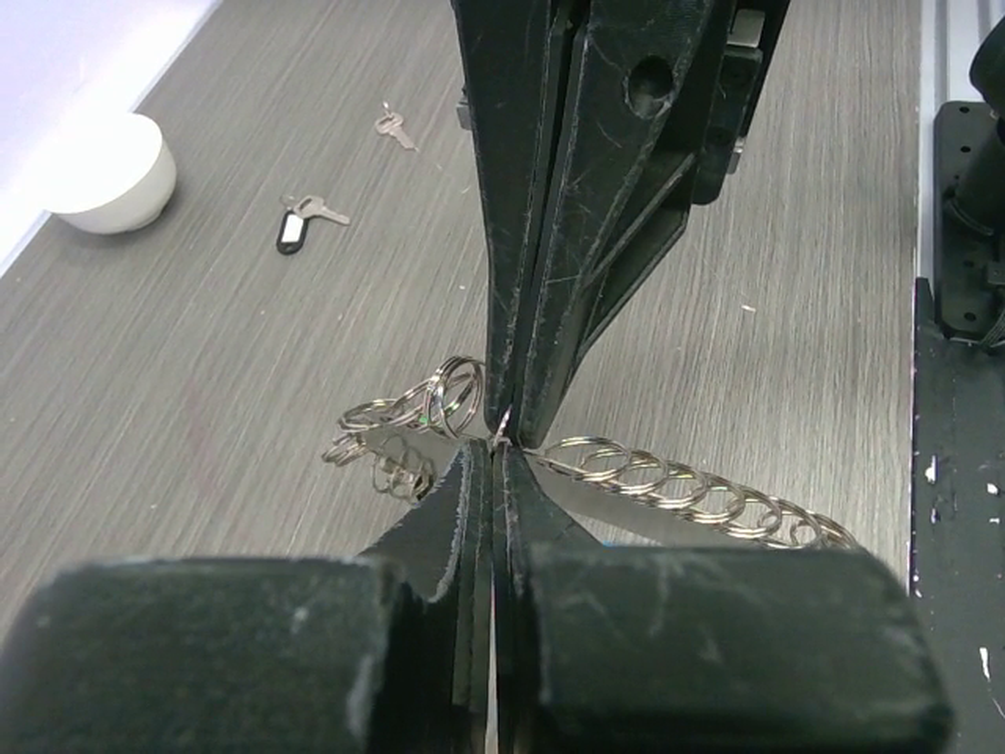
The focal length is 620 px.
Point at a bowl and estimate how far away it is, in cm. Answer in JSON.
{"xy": [110, 179], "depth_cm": 50.8}
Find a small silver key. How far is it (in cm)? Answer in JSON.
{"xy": [388, 124], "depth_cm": 53.9}
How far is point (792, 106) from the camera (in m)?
0.477
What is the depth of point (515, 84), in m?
0.114
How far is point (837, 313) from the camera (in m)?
0.386
